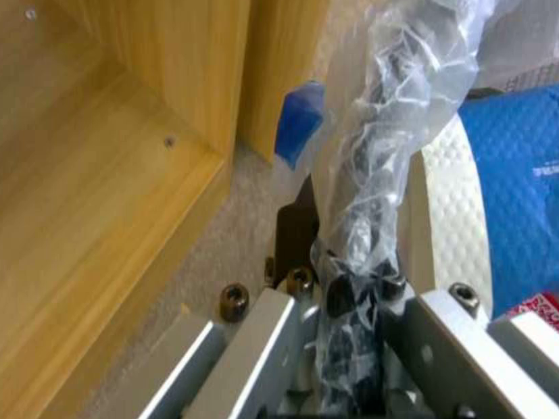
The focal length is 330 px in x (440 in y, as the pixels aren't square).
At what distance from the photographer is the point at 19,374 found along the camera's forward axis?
0.324 m

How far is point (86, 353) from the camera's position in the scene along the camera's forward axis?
34.8cm

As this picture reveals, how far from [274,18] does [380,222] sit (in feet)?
1.116

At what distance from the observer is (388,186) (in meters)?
0.105

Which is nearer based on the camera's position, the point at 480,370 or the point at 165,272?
the point at 480,370

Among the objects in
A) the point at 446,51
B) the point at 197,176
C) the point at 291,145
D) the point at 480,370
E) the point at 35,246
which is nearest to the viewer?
the point at 480,370

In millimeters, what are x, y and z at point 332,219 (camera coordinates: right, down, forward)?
(17, 2, 108)

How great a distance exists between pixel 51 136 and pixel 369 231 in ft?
1.475

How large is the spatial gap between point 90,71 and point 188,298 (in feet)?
0.902

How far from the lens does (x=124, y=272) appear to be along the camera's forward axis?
385 mm

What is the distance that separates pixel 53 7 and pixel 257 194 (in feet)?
1.201

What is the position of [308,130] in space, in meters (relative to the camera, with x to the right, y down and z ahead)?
(0.013, -0.026, 0.141)

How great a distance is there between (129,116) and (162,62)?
0.262ft

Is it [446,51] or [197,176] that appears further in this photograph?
[197,176]

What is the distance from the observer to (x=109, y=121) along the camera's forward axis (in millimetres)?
449

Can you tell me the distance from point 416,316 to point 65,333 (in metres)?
0.372

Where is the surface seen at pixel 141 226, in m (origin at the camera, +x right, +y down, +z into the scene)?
(-0.168, 0.016, 0.410)

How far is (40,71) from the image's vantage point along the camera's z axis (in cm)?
44.8

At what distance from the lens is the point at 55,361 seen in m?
0.336

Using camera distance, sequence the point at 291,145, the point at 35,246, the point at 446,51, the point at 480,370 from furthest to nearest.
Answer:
the point at 35,246, the point at 291,145, the point at 446,51, the point at 480,370

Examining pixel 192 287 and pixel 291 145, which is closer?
pixel 291 145

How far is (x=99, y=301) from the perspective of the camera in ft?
1.205

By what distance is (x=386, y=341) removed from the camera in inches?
4.00
